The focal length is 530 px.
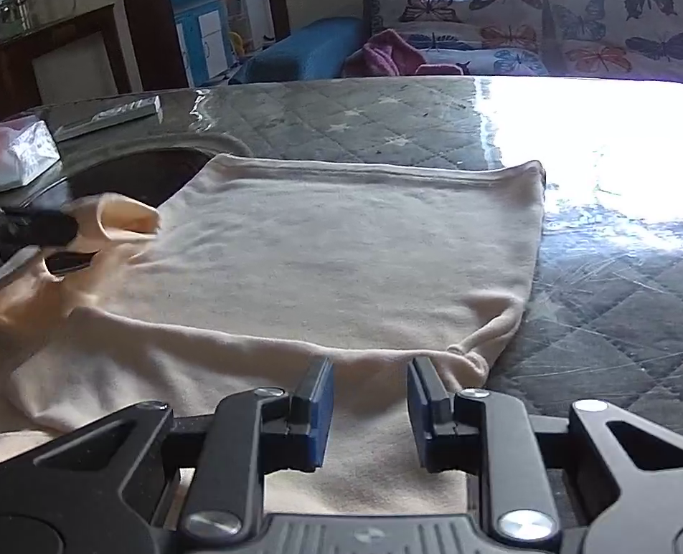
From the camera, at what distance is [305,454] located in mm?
94

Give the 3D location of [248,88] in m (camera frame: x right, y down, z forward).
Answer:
(-0.133, -0.263, 0.714)

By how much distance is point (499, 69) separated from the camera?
1545 mm

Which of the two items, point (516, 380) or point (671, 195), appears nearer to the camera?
point (516, 380)

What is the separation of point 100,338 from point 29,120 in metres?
0.449

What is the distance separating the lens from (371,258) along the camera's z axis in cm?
31.6

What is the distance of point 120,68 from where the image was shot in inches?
97.68

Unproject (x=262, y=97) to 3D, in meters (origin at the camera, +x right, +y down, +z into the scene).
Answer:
(-0.104, -0.230, 0.660)

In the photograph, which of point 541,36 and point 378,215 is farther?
point 541,36

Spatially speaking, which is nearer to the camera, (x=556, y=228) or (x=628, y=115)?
(x=556, y=228)

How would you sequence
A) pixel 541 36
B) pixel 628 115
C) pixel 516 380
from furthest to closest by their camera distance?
pixel 541 36 → pixel 628 115 → pixel 516 380

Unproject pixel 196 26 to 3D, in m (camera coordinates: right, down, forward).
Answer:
(-0.959, -1.600, 3.113)

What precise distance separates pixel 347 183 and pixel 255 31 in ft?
14.415

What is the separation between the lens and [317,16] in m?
2.057

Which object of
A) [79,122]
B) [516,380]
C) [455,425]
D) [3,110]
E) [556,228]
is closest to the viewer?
[455,425]

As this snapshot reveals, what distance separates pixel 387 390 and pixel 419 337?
0.048 metres

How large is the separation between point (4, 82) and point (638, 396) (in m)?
2.469

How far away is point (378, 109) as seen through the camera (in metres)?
0.558

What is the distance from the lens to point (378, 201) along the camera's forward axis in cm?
37.2

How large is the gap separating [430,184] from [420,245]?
82mm

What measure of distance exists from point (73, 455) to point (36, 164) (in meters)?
0.593

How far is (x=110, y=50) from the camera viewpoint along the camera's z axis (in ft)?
7.874

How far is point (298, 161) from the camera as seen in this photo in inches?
17.56
